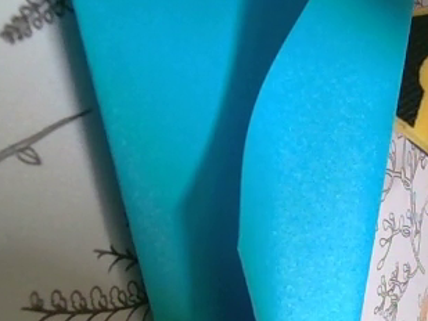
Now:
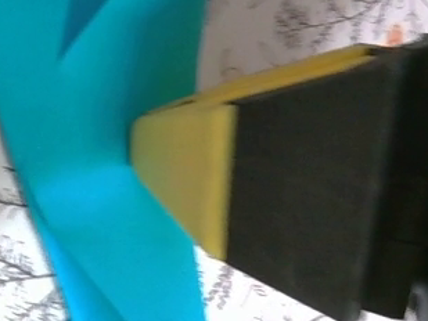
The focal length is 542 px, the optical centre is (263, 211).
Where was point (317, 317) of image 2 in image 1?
out of view
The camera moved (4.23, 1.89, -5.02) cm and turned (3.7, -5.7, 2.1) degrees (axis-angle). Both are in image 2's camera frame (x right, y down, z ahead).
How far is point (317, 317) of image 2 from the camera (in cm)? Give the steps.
Same point in image 1: out of view, so can't triangulate
Estimated depth: about 23.6 cm
